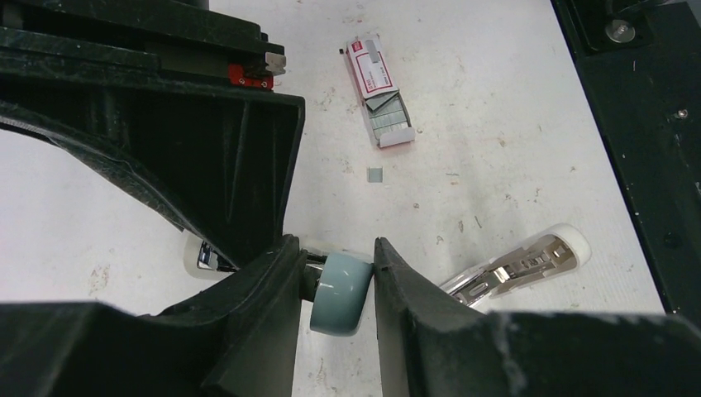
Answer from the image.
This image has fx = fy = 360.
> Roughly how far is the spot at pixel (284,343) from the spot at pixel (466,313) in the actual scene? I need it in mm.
It's about 60 mm.
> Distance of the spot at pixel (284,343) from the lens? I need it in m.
Looks like 0.109 m.
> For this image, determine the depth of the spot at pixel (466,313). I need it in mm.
Depth: 73 mm.
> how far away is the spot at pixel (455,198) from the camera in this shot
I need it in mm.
Maybe 338 mm.
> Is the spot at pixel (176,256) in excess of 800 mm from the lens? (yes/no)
No
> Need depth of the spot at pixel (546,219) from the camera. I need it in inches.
Somewhere near 13.0 in.
